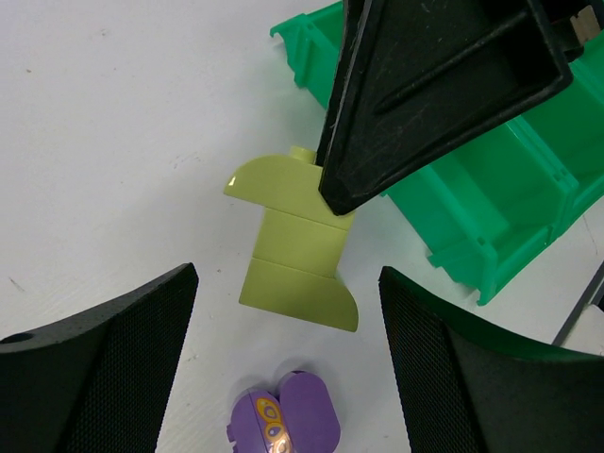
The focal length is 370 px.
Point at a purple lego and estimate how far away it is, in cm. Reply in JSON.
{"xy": [300, 424], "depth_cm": 27.2}
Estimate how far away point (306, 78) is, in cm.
39.0
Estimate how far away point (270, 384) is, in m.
0.31
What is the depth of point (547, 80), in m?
0.10
